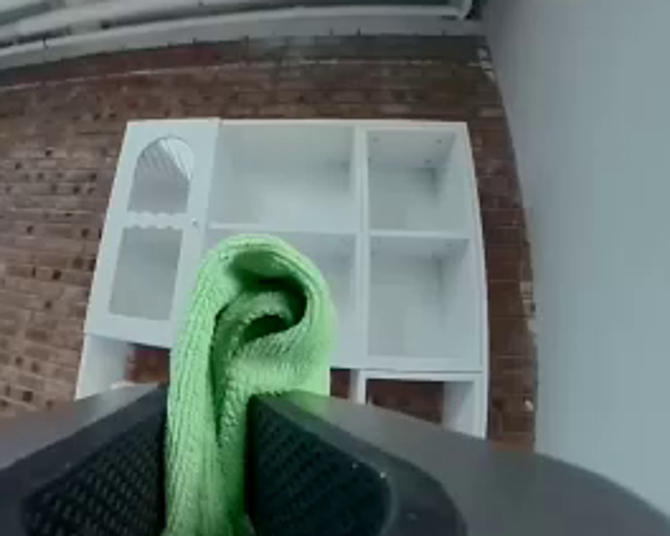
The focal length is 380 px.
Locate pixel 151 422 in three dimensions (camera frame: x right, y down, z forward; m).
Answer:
(-0.042, 0.040, 0.085)

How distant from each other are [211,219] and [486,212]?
0.923 metres

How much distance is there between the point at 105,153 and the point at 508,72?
5.359 ft

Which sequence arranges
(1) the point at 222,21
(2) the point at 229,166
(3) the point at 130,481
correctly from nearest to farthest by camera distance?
1. (3) the point at 130,481
2. (2) the point at 229,166
3. (1) the point at 222,21

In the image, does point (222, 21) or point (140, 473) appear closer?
point (140, 473)

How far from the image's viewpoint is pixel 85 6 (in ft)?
3.699

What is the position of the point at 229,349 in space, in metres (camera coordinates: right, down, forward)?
(-0.027, 0.022, 0.102)

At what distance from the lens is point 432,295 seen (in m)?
1.220

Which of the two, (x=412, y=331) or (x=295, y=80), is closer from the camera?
(x=412, y=331)

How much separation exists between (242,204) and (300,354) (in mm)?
1167

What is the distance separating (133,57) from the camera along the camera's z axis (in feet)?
4.621

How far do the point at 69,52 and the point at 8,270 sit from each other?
1110 mm

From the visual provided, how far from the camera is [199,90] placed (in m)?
1.386

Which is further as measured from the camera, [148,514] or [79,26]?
[79,26]

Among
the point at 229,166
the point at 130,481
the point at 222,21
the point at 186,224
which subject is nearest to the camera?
the point at 130,481

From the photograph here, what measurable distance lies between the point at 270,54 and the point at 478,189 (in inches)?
38.56

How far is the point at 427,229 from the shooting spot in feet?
4.122

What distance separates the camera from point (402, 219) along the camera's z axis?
49.57 inches

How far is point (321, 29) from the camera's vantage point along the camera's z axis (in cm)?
146.2

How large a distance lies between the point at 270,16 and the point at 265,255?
1.580 meters

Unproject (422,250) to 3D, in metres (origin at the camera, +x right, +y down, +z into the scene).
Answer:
(0.248, -0.047, 1.125)

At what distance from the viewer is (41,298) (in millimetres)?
1176

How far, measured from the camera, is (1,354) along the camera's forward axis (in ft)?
3.674
